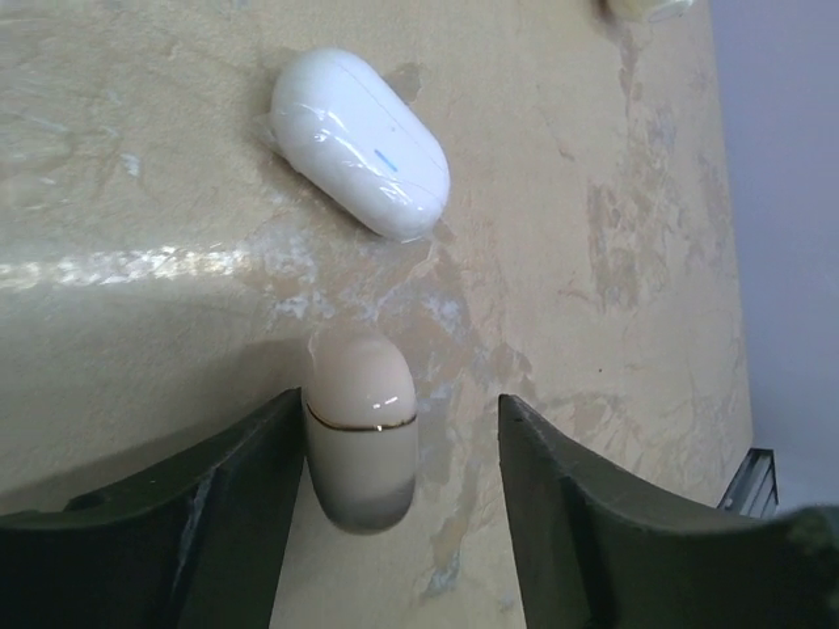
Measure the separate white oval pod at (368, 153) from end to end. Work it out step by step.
True size ≈ 6.4 cm
Opposite edges: (284, 69), (436, 221)
Apparent size = √((436 − 284)² + (221 − 69)²) = 215 px
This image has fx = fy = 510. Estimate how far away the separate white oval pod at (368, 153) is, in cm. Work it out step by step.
Depth = focal length × true size ÷ apparent size = 510 × 6.4 ÷ 215 = 15.2 cm
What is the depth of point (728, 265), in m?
0.565
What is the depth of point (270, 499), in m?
0.110
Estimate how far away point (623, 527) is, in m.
0.056
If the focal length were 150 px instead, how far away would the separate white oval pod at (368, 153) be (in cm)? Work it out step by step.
Depth = focal length × true size ÷ apparent size = 150 × 6.4 ÷ 215 = 4.5 cm
